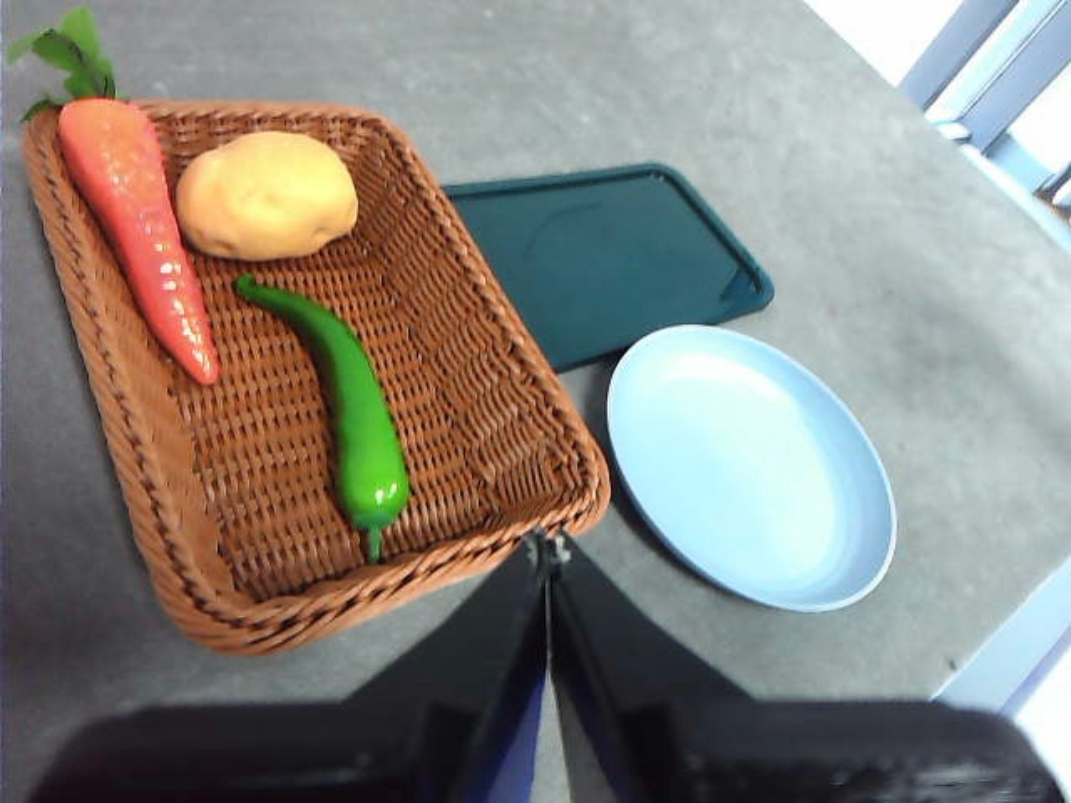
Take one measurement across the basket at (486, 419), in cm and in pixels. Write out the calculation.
True span ≈ 20.1 cm
Edges: (99, 408), (480, 252)
Span in pixels = √((480 - 99)² + (408 - 252)²) = 412 px
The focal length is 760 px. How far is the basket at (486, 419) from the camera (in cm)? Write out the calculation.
Depth = focal length · true span / span in pixels = 760 · 20.1 / 412 = 37.1 cm
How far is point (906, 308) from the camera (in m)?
0.676
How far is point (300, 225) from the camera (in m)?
0.394
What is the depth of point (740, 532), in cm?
45.0
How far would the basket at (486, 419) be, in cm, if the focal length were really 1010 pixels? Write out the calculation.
Depth = focal length · true span / span in pixels = 1010 · 20.1 / 412 = 49.3 cm
